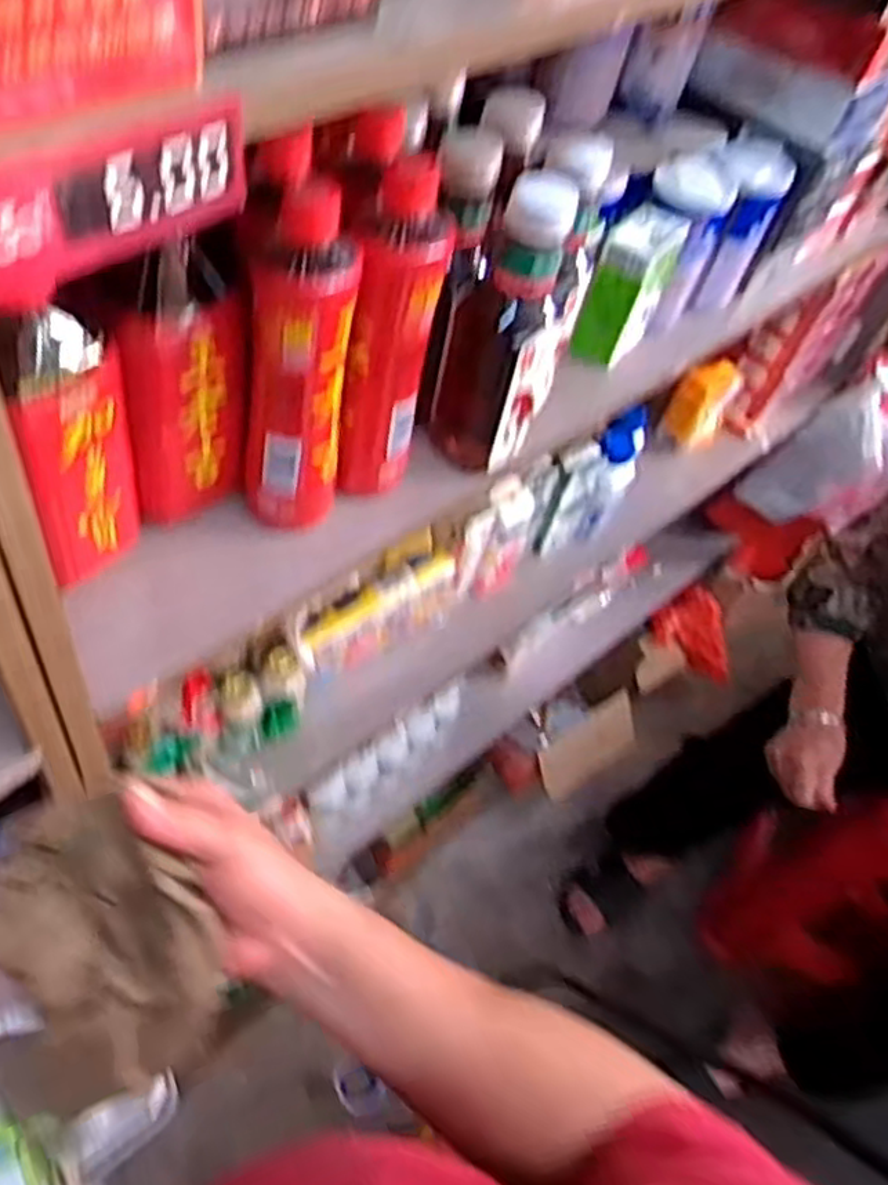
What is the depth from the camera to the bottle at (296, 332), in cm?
53.8
